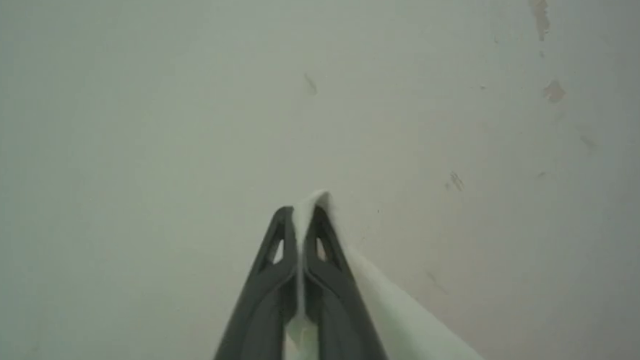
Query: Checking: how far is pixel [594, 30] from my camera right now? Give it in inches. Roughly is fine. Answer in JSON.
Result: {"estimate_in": 12}
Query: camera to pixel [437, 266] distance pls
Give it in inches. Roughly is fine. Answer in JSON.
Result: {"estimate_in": 10}
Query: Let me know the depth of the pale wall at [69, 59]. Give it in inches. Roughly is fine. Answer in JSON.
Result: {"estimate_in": 9}
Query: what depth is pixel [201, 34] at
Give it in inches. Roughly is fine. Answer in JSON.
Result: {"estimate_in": 9}
